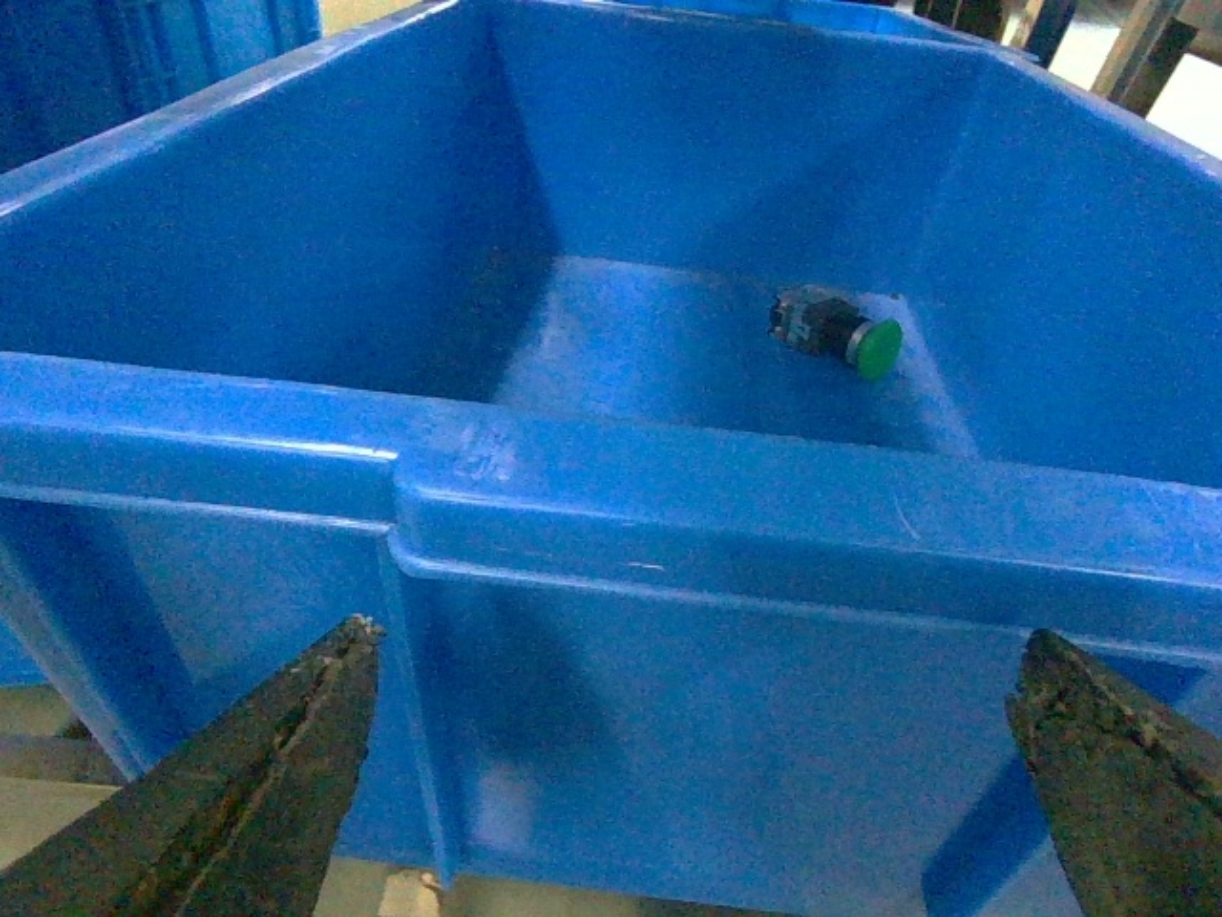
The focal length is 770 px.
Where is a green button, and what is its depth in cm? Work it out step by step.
Pixel: (881, 344)
Edge pixels: (868, 380), (888, 320)
Size in the image = √((888 − 868)² + (380 − 320)²) = 63 px
True size ≈ 3.7 cm
Distance = focal length × true size ÷ size in the image = 770 × 3.7 ÷ 63 = 45.2 cm
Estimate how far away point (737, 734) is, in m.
0.152
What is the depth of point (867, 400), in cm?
45.0
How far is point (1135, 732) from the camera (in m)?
0.080
